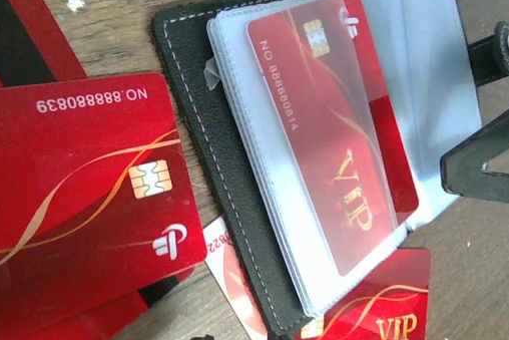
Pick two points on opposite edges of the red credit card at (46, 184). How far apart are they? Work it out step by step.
Physical span ≈ 5.4 cm
Edge pixels: (36, 86), (60, 319)
Span in the image = √((60 − 36)² + (319 − 86)²) = 234 px
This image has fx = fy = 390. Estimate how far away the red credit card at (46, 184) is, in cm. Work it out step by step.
Distance = focal length × physical span ÷ span in the image = 390 × 5.4 ÷ 234 = 9.0 cm
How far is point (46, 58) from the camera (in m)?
0.090
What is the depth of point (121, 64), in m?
0.101
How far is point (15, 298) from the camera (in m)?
0.088
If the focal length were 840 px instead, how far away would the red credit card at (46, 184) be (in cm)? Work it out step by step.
Distance = focal length × physical span ÷ span in the image = 840 × 5.4 ÷ 234 = 19.4 cm
